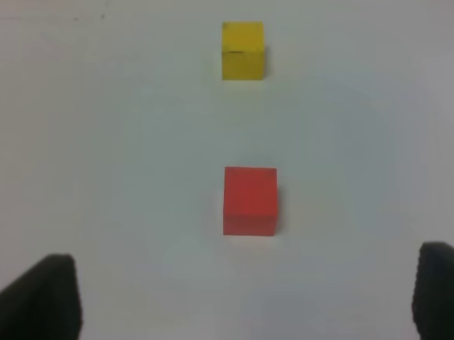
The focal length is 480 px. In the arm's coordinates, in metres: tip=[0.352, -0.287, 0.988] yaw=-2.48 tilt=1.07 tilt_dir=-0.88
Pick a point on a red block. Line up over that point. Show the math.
Red block: pixel (251, 200)
Where the gripper would land: below the image
Offset right in the image: about 0.016 m
Offset up in the image: about 0.141 m
Image right, in the arm's axes = (cos(yaw), sin(yaw)) = (cos(-2.48), sin(-2.48)) = (-0.789, -0.614)
Image up, in the arm's axes = (-sin(yaw), cos(yaw)) = (0.614, -0.789)
Move = offset right * image right + offset up * image up = 0.016 * (-0.789, -0.614) + 0.141 * (0.614, -0.789) = (0.074, -0.121) m
Goal = tip + move = (0.352, -0.287) + (0.074, -0.121) = (0.426, -0.408) m
Length of the move = sqrt(0.074^2 + (-0.121)^2) = 0.142 m
Lined up to begin with (within 0.02 m)? 0.142 >= 0.02, so no
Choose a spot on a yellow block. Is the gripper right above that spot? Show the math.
Yellow block: pixel (244, 51)
Where the gripper would land: below the image
Offset right in the image: about 0.017 m
Offset up in the image: about 0.300 m
Image right, in the arm's axes = (cos(yaw), sin(yaw)) = (cos(-2.48), sin(-2.48)) = (-0.789, -0.614)
Image up, in the arm's axes = (-sin(yaw), cos(yaw)) = (0.614, -0.789)
Move = offset right * image right + offset up * image up = 0.017 * (-0.789, -0.614) + 0.300 * (0.614, -0.789) = (0.171, -0.247) m
Goal = tip + move = (0.352, -0.287) + (0.171, -0.247) = (0.523, -0.534) m
Length of the move = sqrt(0.171^2 + (-0.247)^2) = 0.300 m
Lined up (within 0.02 m)? 0.300 >= 0.02, so no
